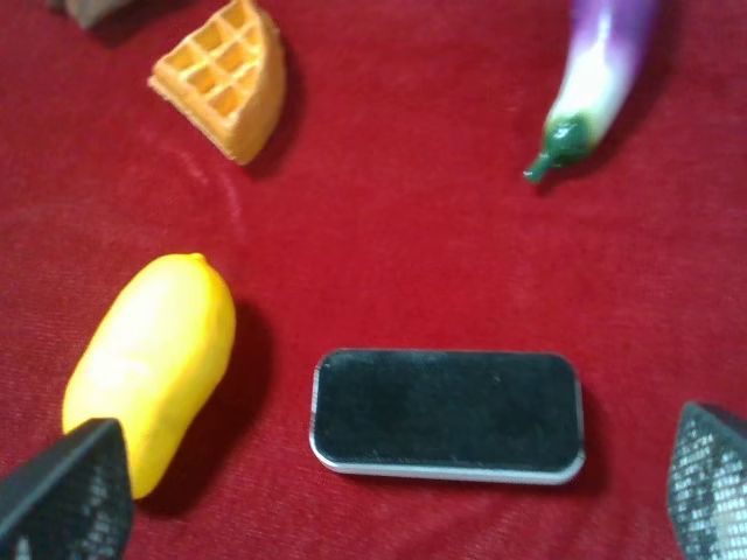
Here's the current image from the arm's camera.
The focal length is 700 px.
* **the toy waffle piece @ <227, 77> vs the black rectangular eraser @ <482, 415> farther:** the toy waffle piece
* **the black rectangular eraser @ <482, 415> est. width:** 2.3 inches
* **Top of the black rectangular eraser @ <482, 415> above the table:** 1.3 inches
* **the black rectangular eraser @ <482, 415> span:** 4.9 inches
